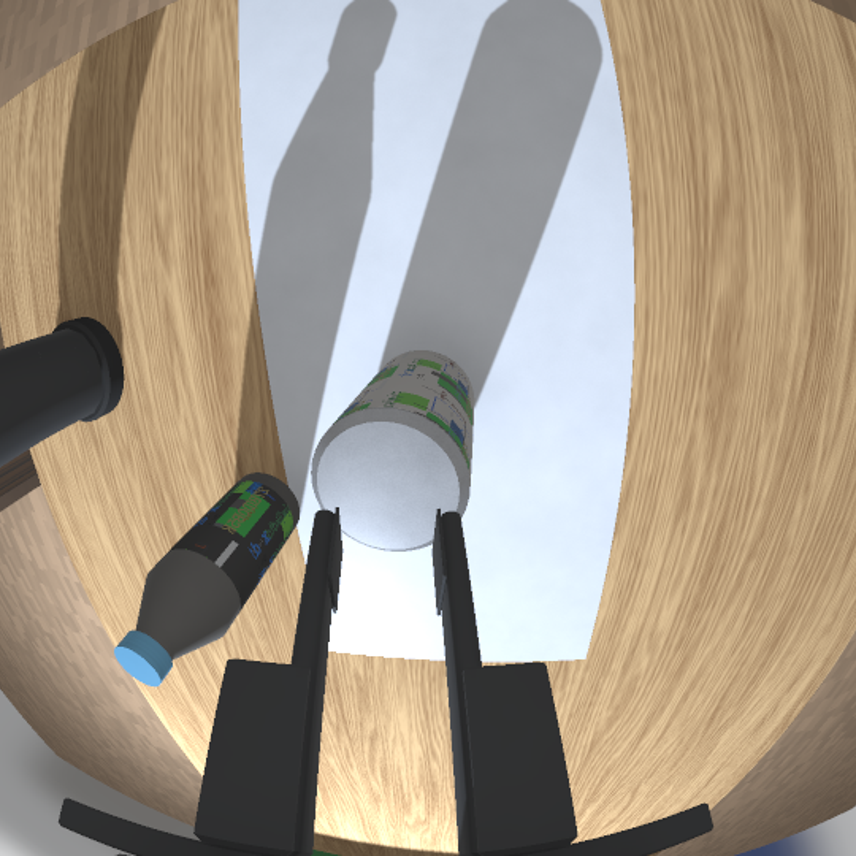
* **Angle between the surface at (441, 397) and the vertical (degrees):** 0
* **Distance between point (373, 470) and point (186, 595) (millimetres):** 132
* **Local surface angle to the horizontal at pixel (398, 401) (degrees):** 89
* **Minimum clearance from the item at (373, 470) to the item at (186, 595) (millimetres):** 91
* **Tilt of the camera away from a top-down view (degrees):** 22
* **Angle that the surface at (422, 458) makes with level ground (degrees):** 0
